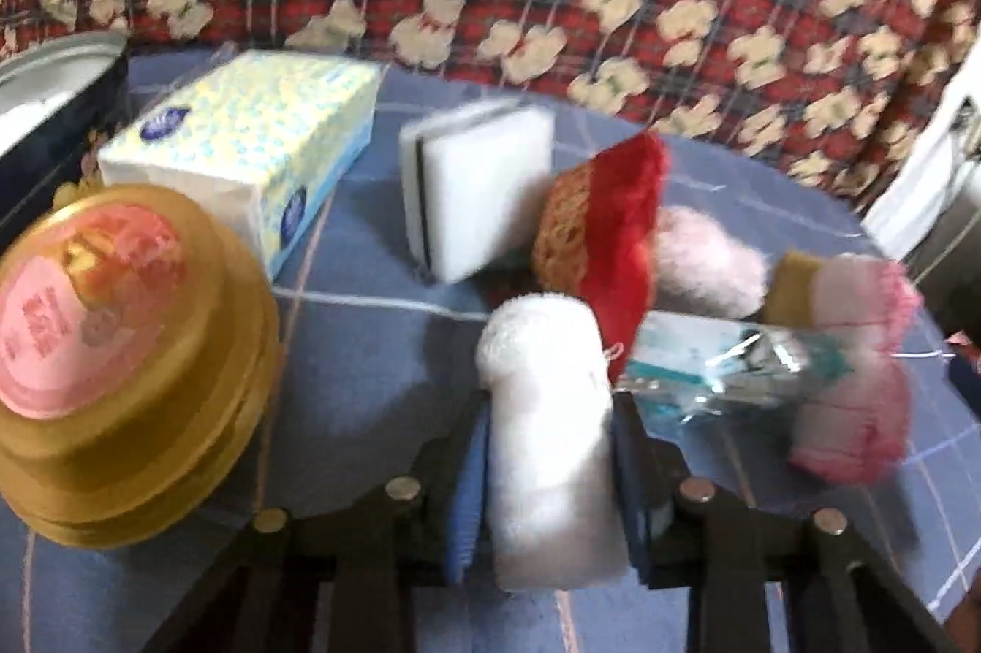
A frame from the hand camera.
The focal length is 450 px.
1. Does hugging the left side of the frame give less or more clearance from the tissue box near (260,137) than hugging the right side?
Less
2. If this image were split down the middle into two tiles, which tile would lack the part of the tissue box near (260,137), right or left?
Right
